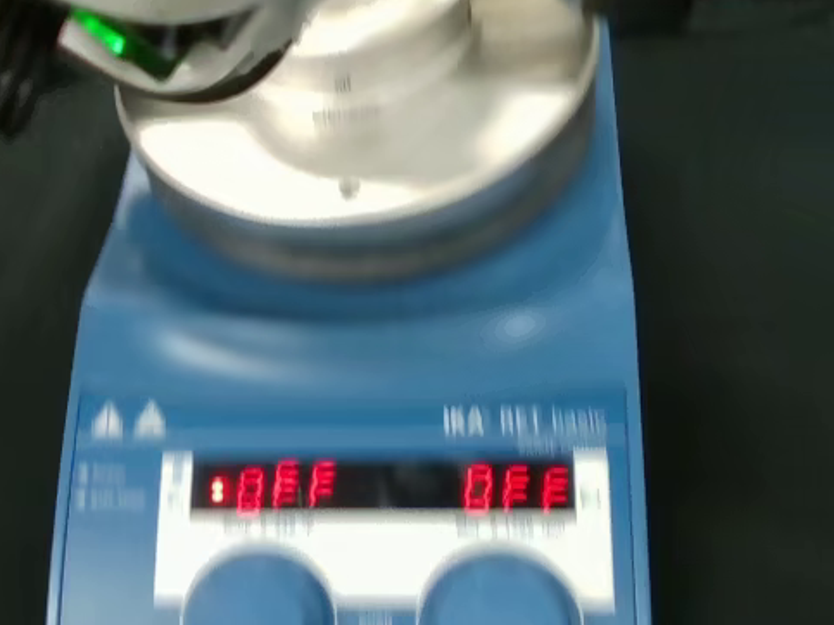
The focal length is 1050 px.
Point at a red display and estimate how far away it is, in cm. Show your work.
Pixel: (482, 487)
Edge pixels: (195, 488), (572, 485)
Size in the image = √((572 − 195)² + (488 − 485)²) = 377 px
Real size ≈ 10.3 cm
Distance from the camera = focal length × real size / size in the image = 1050 × 10.3 / 377 = 28.7 cm
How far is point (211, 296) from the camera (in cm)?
32.3
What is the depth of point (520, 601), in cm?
27.0
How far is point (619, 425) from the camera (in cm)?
28.6
